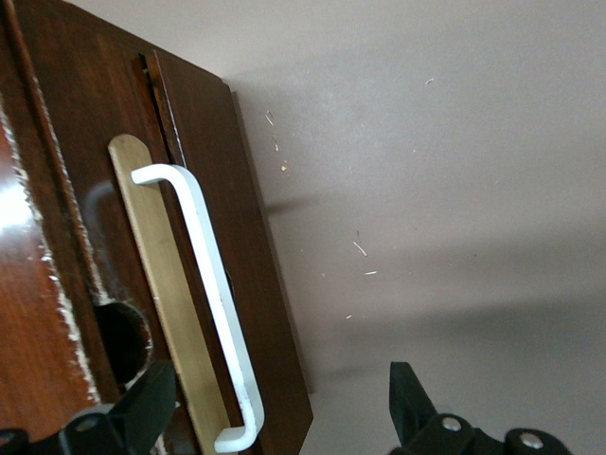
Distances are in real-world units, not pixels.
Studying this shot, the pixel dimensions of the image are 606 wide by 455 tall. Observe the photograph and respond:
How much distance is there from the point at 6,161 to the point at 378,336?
292 mm

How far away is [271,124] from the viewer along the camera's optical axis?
330 millimetres

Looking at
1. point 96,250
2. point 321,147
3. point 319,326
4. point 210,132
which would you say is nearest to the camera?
point 96,250

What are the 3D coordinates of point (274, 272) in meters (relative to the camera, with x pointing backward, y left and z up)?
(-0.338, 0.029, -0.038)

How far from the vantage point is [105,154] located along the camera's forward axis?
180mm

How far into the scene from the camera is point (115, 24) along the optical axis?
35.8cm

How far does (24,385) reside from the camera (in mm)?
169

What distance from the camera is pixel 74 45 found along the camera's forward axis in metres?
0.176

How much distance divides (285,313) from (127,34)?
24.7 cm

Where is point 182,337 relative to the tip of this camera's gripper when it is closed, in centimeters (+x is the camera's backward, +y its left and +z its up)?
(-3.6, 5.7, 0.4)

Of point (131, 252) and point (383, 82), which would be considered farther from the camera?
point (383, 82)

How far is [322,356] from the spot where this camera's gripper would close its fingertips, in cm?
19.8

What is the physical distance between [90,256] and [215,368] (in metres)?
0.100

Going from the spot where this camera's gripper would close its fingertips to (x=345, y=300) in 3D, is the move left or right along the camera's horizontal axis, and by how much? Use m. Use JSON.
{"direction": "right", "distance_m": 0.046}

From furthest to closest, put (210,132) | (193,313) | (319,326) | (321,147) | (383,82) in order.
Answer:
(319,326) → (321,147) → (383,82) → (210,132) → (193,313)

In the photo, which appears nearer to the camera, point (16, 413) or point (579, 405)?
point (16, 413)

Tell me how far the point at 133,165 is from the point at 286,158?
0.158 meters

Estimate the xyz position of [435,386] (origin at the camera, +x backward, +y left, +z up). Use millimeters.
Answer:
(-326, -115, -138)

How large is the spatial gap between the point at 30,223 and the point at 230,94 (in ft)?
0.733

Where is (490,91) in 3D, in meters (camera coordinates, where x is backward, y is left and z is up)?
(-0.279, -0.142, 0.107)

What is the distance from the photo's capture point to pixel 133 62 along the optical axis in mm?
219

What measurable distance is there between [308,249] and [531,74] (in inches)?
8.79

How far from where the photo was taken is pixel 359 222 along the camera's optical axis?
32.2cm

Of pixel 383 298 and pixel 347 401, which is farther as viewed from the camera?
pixel 347 401

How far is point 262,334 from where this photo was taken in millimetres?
289

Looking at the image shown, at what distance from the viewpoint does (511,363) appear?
305 millimetres

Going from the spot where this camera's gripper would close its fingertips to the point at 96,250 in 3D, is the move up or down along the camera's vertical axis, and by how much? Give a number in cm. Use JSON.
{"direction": "up", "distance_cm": 5.4}
